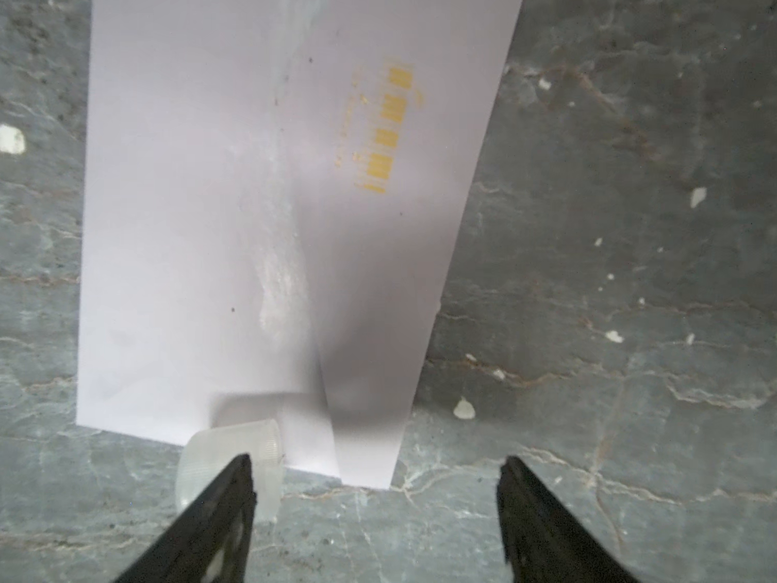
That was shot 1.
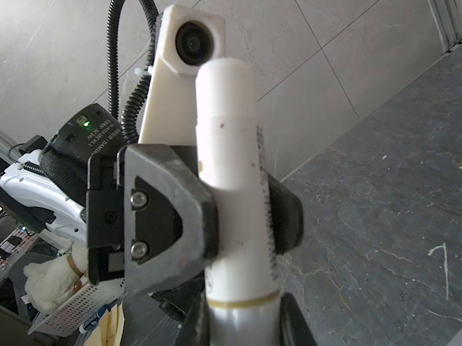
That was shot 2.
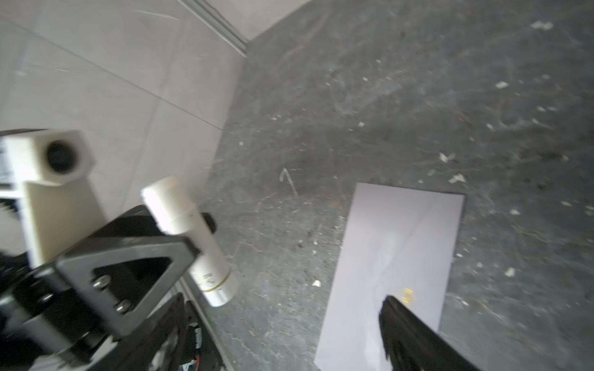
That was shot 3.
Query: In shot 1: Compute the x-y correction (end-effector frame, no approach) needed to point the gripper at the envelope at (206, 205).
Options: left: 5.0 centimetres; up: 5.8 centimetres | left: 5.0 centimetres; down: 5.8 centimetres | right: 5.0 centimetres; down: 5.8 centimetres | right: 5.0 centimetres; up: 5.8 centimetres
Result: left: 5.0 centimetres; up: 5.8 centimetres
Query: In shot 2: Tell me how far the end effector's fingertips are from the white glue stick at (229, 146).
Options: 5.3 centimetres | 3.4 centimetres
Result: 5.3 centimetres
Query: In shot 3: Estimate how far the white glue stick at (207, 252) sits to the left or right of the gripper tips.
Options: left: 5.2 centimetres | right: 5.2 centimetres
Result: left: 5.2 centimetres
